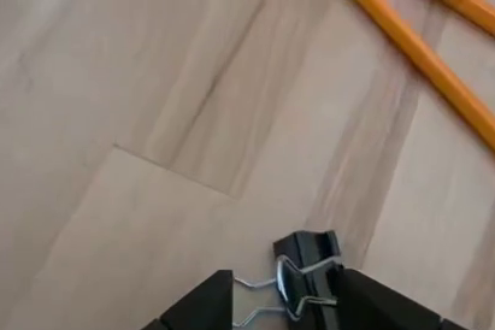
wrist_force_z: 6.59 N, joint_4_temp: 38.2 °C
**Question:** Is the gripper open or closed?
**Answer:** Closed on an object

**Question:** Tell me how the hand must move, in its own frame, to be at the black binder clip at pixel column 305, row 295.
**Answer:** Move 0.7 cm right, 0.7 cm down and 0.6 cm forward.

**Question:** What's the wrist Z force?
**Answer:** 6.59 N

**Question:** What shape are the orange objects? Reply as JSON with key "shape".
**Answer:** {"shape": "long and thin"}

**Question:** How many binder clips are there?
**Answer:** Just one

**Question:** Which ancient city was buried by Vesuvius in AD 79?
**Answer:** Pompeii

